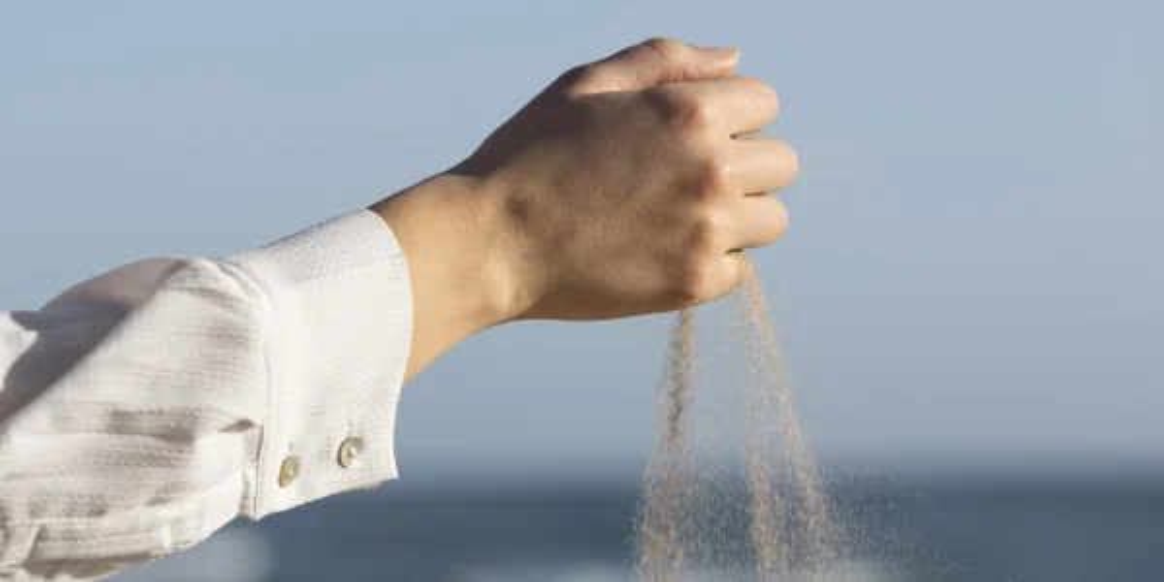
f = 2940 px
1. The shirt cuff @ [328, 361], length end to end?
105mm
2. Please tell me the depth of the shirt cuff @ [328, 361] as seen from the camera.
1055mm
